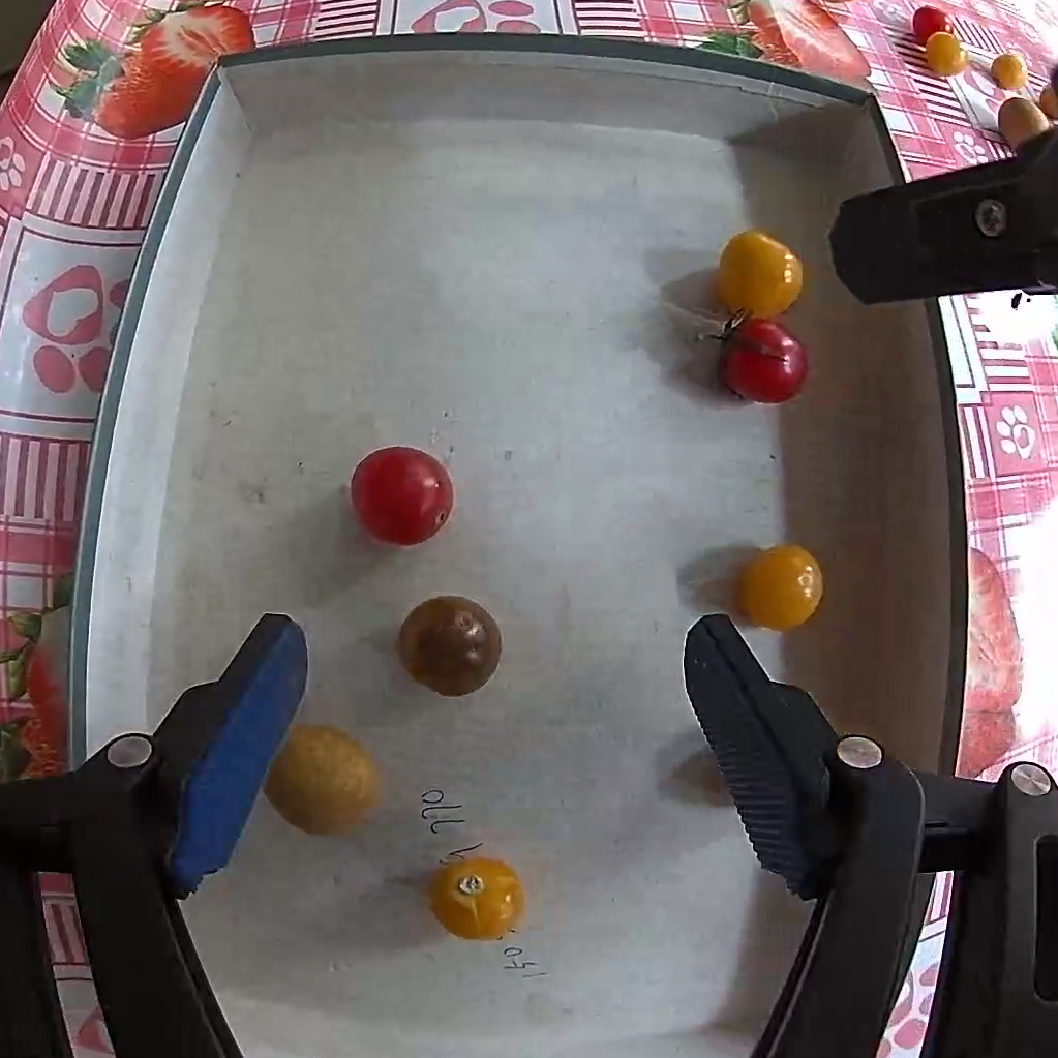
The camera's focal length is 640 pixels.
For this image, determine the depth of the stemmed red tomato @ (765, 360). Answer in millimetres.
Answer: It's about 148 millimetres away.
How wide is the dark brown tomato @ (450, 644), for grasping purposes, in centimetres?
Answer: Somewhere near 2.3 centimetres.
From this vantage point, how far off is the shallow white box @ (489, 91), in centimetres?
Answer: Approximately 17.8 centimetres.
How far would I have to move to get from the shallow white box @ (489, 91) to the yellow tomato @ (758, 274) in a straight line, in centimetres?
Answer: Looks like 10.1 centimetres.
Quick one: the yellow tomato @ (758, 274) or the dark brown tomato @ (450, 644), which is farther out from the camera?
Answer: The yellow tomato is further away.
